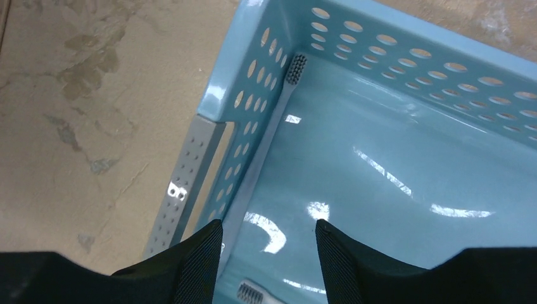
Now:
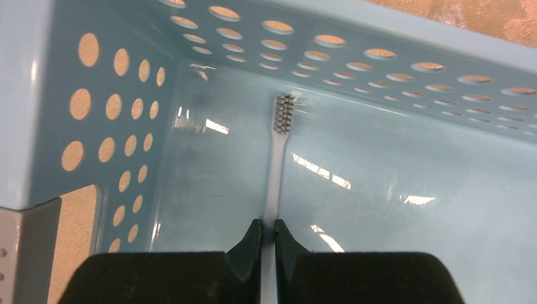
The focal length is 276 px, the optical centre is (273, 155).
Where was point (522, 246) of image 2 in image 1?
out of view
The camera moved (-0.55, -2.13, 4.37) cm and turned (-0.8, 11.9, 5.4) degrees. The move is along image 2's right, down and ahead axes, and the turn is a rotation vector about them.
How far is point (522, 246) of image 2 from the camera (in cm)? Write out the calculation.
In image 1: out of view, so can't triangulate
Depth ≈ 16.5 cm
